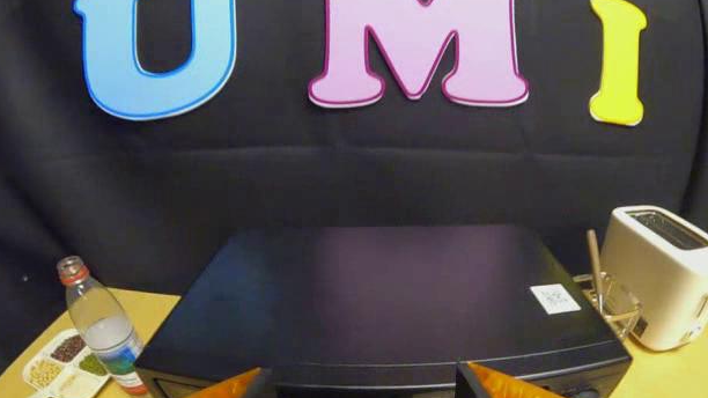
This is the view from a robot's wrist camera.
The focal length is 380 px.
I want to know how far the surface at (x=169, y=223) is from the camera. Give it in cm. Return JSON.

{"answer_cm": 62.1}

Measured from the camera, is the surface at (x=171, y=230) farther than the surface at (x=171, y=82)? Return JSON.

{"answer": true}

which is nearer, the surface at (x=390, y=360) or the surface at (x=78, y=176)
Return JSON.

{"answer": "surface at (x=390, y=360)"}

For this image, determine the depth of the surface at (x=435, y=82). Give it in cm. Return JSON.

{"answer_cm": 57.2}

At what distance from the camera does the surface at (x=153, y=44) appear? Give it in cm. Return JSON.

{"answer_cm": 51.2}

